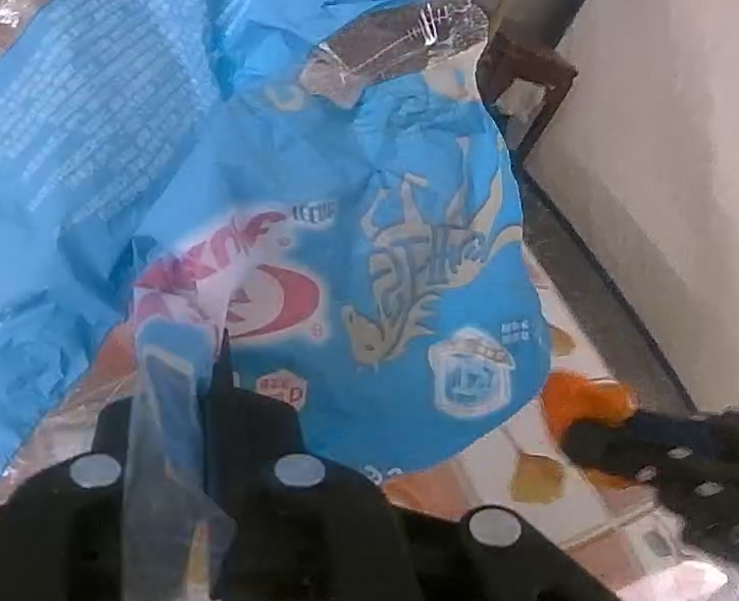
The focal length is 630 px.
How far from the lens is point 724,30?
1.496m

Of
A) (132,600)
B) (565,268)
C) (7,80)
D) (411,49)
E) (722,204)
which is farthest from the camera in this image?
(565,268)

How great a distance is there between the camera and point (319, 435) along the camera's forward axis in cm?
12.5

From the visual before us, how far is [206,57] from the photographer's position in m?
0.109

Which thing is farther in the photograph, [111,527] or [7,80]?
[7,80]

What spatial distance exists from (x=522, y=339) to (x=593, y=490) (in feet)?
0.813

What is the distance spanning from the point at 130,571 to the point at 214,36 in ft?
0.308

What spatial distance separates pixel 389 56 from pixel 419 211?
0.032 meters

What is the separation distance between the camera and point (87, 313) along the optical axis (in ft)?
0.340

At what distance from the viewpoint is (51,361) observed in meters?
0.104

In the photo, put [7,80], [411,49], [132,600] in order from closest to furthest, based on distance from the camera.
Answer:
[132,600], [7,80], [411,49]

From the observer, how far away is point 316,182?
0.118 meters

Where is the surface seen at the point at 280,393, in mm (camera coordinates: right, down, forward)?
(-17, 18, 120)

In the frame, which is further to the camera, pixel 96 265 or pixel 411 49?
pixel 411 49

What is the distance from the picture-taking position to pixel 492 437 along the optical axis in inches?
13.21

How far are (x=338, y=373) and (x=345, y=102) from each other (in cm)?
5.4

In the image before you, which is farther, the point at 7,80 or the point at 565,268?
the point at 565,268

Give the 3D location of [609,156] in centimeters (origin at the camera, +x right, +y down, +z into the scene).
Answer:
(76.6, -40.5, 181.8)

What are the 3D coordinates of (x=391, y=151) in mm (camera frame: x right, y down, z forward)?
(5, -30, 126)

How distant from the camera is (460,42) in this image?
0.126 metres

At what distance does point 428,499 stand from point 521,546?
0.217 m

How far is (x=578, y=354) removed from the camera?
1.454ft
